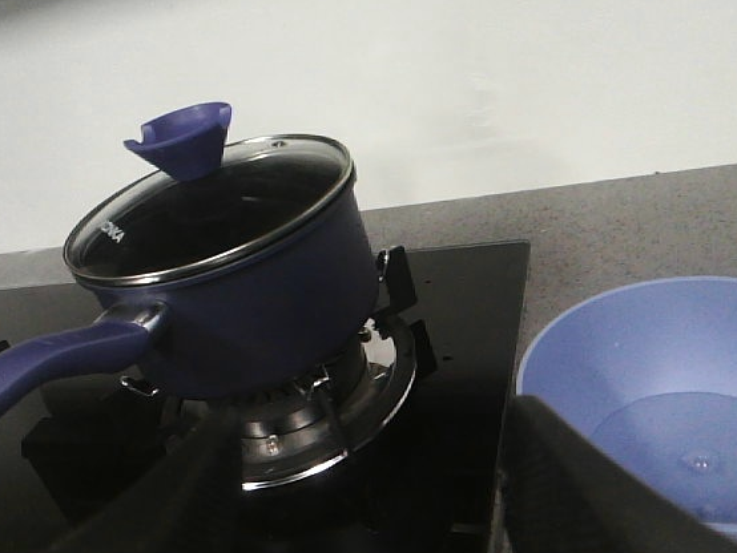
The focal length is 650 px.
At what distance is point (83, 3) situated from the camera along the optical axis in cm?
61.7

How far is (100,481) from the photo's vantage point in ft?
1.40

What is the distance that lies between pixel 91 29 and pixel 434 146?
348 millimetres

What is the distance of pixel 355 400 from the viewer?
1.338ft

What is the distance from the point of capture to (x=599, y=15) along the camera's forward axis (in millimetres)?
522

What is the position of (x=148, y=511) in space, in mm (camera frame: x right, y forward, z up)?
(-27, 80, -28)

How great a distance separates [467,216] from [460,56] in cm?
14.1

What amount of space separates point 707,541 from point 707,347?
28.2 centimetres

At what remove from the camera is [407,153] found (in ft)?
2.06

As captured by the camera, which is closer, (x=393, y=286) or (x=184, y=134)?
(x=184, y=134)

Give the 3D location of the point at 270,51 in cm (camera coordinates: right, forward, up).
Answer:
(-9.0, 60.0, 20.7)

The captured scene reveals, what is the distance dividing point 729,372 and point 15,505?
43.3 cm

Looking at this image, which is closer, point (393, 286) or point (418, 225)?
point (393, 286)

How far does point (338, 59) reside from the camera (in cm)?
59.0

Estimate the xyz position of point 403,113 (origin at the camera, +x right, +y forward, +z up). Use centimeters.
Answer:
(3.3, 60.6, 15.2)

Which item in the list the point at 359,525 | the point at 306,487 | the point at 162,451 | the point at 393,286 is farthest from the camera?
the point at 393,286

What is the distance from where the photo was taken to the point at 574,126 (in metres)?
0.58

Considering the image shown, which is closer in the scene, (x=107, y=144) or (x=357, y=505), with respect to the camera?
(x=357, y=505)

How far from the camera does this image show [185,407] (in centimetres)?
44.1

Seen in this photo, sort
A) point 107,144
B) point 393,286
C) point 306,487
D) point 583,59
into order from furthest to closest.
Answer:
point 107,144 → point 583,59 → point 393,286 → point 306,487

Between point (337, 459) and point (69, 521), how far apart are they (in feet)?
0.57

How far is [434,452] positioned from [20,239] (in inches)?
26.41

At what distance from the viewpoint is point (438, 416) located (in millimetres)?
391
